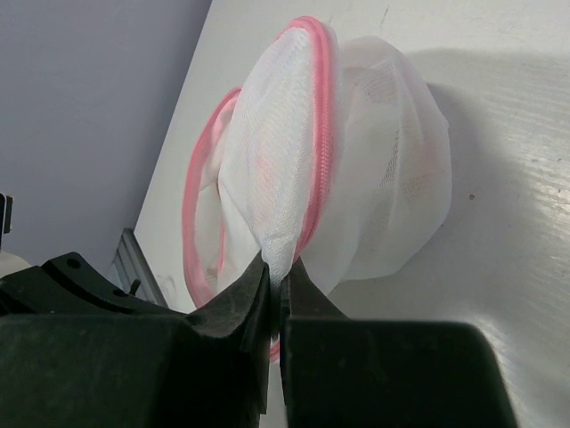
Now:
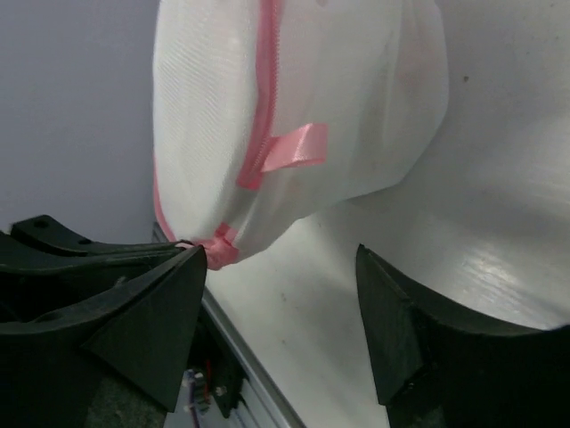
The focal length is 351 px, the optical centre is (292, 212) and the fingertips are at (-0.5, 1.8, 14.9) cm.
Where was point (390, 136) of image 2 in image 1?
[395, 225]
